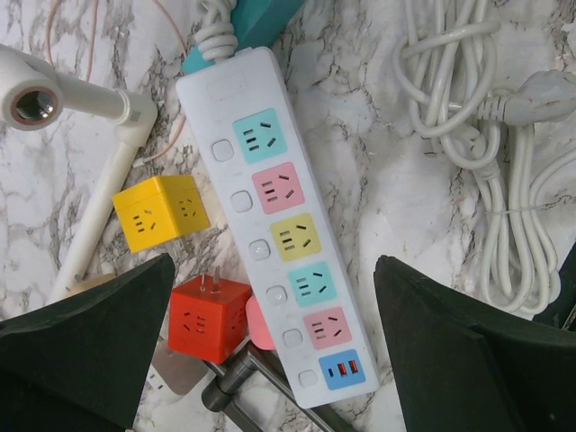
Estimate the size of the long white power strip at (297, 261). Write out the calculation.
Actual size: about 29.7 cm
Edges: (221, 62), (349, 396)
Size in pixels = sqrt((349 - 221)^2 + (396 - 62)^2) = 358 px
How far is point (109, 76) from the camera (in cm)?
38.5
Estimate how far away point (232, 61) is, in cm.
25.4
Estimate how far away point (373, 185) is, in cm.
31.6
